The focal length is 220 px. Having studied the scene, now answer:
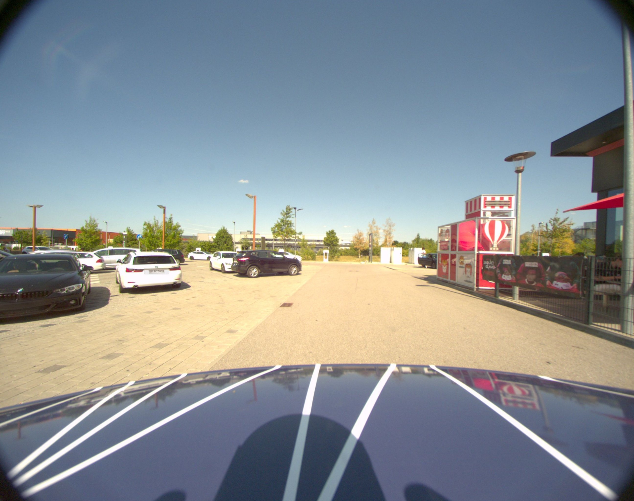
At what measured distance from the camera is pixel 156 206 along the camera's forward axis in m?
22.5

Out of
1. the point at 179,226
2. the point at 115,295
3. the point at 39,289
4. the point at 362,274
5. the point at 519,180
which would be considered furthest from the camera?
the point at 179,226

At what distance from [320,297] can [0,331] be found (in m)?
7.51

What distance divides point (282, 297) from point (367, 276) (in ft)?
25.3

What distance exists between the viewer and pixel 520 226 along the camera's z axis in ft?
20.1

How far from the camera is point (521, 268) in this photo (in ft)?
18.3

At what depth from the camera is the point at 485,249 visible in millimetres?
8956

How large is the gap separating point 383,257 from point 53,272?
31311 millimetres

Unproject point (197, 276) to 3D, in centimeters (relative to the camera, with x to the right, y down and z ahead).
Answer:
(-756, 143, 1392)

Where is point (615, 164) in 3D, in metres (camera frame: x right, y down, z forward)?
(12.29, -3.67, 9.21)

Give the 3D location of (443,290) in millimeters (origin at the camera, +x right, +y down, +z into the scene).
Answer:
(5093, 1505, 9051)

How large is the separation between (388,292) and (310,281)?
4736 mm

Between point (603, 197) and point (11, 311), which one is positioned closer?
point (11, 311)

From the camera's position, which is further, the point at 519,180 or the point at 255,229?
the point at 255,229

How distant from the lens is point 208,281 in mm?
11458

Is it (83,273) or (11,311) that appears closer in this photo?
(11,311)

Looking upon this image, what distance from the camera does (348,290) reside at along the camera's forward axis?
30.7ft

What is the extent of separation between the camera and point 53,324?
4.98 m

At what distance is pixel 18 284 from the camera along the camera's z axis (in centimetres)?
482

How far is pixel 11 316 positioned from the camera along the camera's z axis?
440 centimetres

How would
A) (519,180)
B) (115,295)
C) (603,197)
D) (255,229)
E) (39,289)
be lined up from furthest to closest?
(255,229) → (603,197) → (115,295) → (519,180) → (39,289)

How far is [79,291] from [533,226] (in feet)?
241

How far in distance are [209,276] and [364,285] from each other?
30.6 ft
